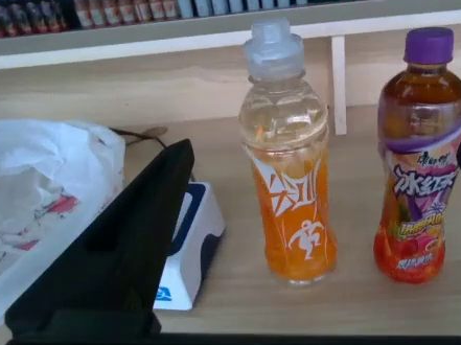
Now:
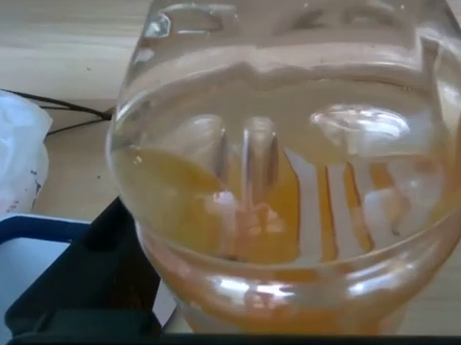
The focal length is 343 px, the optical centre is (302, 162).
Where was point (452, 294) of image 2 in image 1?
[369, 211]
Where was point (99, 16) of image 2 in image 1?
[138, 68]
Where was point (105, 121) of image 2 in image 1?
[144, 140]
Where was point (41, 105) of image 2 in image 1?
hidden
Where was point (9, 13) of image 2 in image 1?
[74, 70]
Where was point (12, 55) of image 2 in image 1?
[72, 99]
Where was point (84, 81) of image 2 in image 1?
[124, 113]
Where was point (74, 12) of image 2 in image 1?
[120, 66]
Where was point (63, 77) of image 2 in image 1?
[108, 112]
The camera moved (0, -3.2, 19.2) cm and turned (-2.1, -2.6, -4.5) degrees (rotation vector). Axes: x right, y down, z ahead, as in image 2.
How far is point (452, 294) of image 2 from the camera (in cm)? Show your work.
In image 1: (369, 211)
Lens distortion: small
Without the rotation = (369, 211) rotated by (2.1, 2.6, 4.5) degrees = (381, 204)
Shift in y = 204 - 294 = -90 px
Pixels from centre = 204 - 162 = 42 px
Depth = (focal length * move down - pixels from centre * move ahead) / shift = (343 * (-3.2) - 42 * 19.2) / (-90) = (-1097.6 - 806.4) / (-90) = -1904 / (-90) = 21.2 cm
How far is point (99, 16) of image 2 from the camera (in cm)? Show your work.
In image 1: (138, 68)
Lens distortion: small
Without the rotation = (138, 68) rotated by (2.1, 2.6, 4.5) degrees = (163, 44)
Shift in x = 163 - 99 = 64 px
Pixels from centre = 163 - 302 = -139 px
Depth = (focal length * move right - pixels from centre * move ahead) / shift = (343 * 0 - (-139) * 19.2) / 64 = (0 - (-2668.8)) / 64 = 2668.8 / 64 = 41.7 cm
